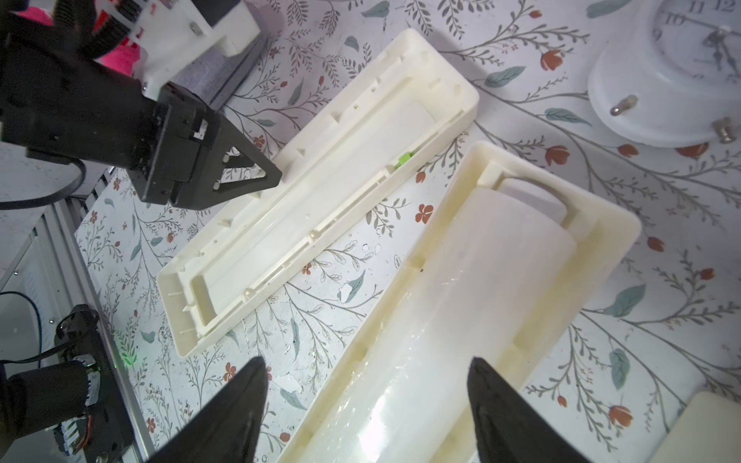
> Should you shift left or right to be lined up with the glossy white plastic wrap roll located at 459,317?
right
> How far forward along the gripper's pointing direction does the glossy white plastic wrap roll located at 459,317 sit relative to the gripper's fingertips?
4.5 centimeters
